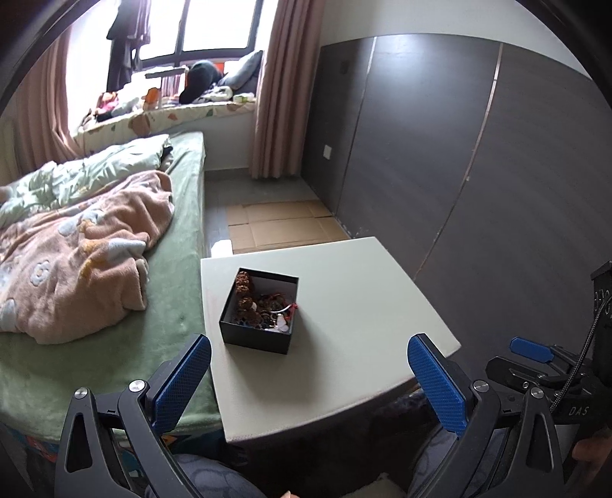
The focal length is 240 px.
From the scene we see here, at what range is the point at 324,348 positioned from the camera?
0.363 meters

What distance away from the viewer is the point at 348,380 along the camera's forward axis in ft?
1.055

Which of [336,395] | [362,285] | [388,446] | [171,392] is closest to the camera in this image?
[171,392]

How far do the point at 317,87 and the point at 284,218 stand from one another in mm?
1070

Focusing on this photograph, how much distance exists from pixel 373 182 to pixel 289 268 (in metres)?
0.822

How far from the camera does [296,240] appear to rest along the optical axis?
1.290 m

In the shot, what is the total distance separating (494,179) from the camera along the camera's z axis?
0.514 meters

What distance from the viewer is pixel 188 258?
0.467 metres

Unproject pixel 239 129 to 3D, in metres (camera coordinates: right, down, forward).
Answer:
(-0.520, -1.041, 1.524)

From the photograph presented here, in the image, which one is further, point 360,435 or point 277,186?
point 277,186

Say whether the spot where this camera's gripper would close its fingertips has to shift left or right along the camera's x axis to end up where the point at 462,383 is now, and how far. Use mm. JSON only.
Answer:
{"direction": "right", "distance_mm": 59}

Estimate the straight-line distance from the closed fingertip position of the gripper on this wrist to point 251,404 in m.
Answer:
0.224

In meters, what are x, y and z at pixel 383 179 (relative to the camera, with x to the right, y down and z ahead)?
(0.358, -0.411, 1.022)

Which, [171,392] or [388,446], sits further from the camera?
[388,446]

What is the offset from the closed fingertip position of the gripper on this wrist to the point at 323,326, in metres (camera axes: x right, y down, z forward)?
(0.027, 0.069, 0.264)

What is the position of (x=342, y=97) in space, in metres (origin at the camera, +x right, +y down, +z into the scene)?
(0.217, -1.030, 1.162)

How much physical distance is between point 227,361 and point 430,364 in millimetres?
306

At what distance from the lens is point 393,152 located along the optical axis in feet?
3.010

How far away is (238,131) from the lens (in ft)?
5.022

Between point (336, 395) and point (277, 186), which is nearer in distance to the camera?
point (336, 395)

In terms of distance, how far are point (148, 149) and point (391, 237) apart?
1.149 metres

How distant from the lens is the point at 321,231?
1382 millimetres

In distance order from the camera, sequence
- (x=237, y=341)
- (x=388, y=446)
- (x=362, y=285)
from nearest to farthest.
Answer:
(x=237, y=341) → (x=362, y=285) → (x=388, y=446)

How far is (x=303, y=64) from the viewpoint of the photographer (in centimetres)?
120.8

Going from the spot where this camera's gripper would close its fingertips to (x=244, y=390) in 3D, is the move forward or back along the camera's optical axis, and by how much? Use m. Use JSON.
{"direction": "forward", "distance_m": 0.159}

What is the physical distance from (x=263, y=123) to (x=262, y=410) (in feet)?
5.536

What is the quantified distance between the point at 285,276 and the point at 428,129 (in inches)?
31.57
